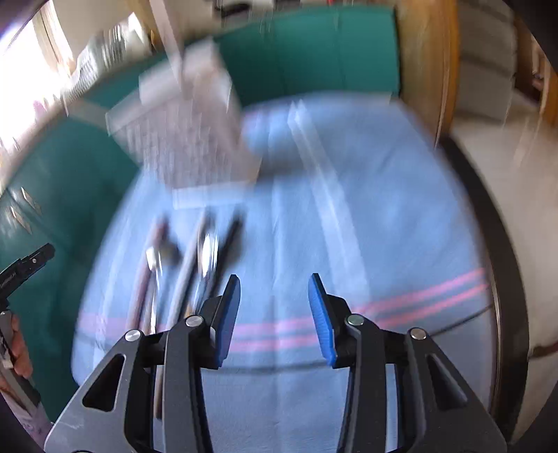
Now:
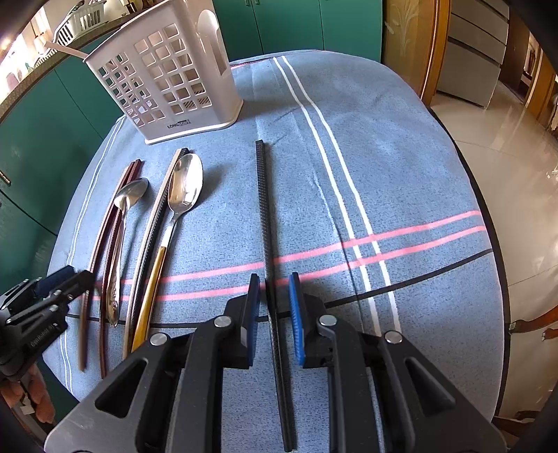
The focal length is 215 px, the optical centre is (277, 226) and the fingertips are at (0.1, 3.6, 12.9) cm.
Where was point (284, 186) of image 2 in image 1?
[297, 254]
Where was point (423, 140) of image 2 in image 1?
[429, 201]
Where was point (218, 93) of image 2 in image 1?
[235, 159]
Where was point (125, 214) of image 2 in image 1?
[157, 269]
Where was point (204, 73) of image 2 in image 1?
[219, 141]
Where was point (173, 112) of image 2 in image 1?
[195, 171]
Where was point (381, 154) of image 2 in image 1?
[386, 221]
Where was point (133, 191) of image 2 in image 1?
[164, 246]
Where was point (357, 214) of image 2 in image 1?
[360, 284]
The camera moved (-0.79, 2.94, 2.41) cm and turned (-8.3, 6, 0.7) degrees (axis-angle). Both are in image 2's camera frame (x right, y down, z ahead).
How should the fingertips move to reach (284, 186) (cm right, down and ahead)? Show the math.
In image 1: (297, 254)
Lens distortion: small
Without the rotation = (297, 254) rotated by (8.3, -6, -0.7) degrees = (274, 223)
Shift in y = 223 - 186 = 37 px
Pixels from centre = 223 - 226 = -3 px
Depth = (focal length · move down - pixels from centre · move ahead) / shift = (215 · 2.94 - (-3) · 2.41) / 37 = (632.1 - (-7.23)) / 37 = 639.33 / 37 = 17.3 cm
Right of the camera = (x - centre x) · depth / focal length = (284 - 277) · 17.3 / 215 = 0.6 cm
Down from the camera = (y - centre y) · depth / focal length = (186 - 226) · 17.3 / 215 = -3.2 cm
Offset = (right, down, depth) - fingertips = (0.6, -3.2, 17.3) - (0.1, 3.6, 12.9) = (0.5, -6.8, 4.4) cm
Would closing now pinch that exact spot? no
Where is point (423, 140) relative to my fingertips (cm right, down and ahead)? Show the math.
In image 1: (429, 201)
Lens distortion: too large to triangulate
Depth by eye ≈ 16.9 cm
Right of the camera ≈ 14.9 cm
Down from the camera ≈ -8.7 cm
Offset = (right, down, depth) - fingertips = (14.9, -8.7, 16.9) - (0.1, 3.6, 12.9) = (14.8, -12.3, 4.0) cm
Would closing now pinch that exact spot? no
